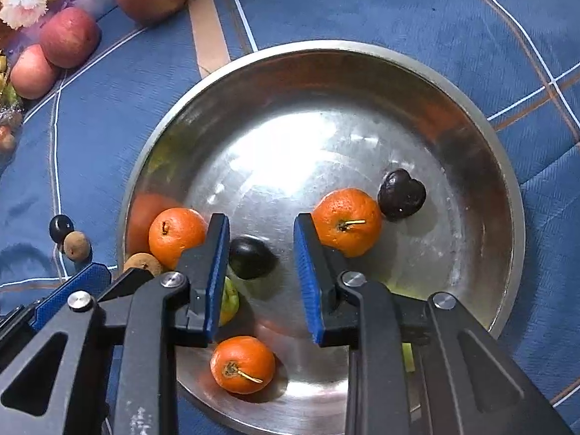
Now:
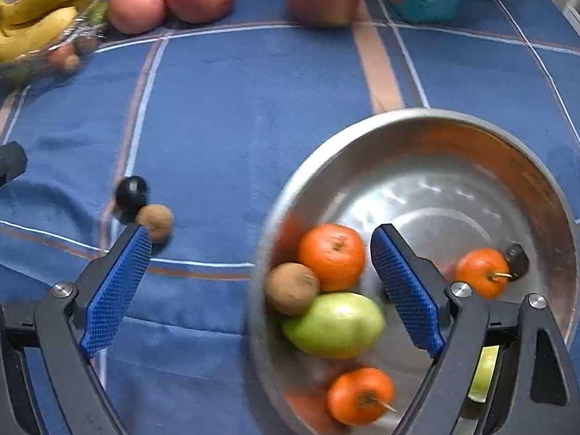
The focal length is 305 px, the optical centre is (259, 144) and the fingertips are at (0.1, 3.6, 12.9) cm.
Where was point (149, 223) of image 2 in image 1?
[69, 249]
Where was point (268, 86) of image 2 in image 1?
[125, 100]
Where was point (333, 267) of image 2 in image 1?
[166, 250]
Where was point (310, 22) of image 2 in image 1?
[149, 21]
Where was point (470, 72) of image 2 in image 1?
out of view
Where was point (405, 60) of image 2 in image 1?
[237, 12]
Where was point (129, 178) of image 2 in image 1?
[54, 219]
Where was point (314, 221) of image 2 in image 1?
[164, 209]
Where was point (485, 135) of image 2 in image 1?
[321, 56]
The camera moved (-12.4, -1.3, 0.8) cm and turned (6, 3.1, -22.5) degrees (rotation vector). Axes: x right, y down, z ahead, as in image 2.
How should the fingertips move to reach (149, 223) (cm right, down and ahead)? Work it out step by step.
Same point in image 1: (69, 249)
Lens distortion: too large to triangulate
Depth ≈ 18.4 cm
Right of the camera ≈ -7.1 cm
Down from the camera ≈ 5.1 cm
Offset = (right, down, depth) - fingertips = (-7.1, 5.1, 18.4) - (0.1, 3.6, 12.9) = (-7.2, 1.5, 5.5) cm
Would closing now pinch that exact spot? no
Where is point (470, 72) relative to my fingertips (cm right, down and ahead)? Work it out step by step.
Same point in image 1: out of view, so can't triangulate
Depth ≈ 23.5 cm
Right of the camera ≈ 20.2 cm
Down from the camera ≈ -6.9 cm
Offset = (right, down, depth) - fingertips = (20.2, -6.9, 23.5) - (0.1, 3.6, 12.9) = (20.1, -10.5, 10.6) cm
Would closing now pinch that exact spot? no
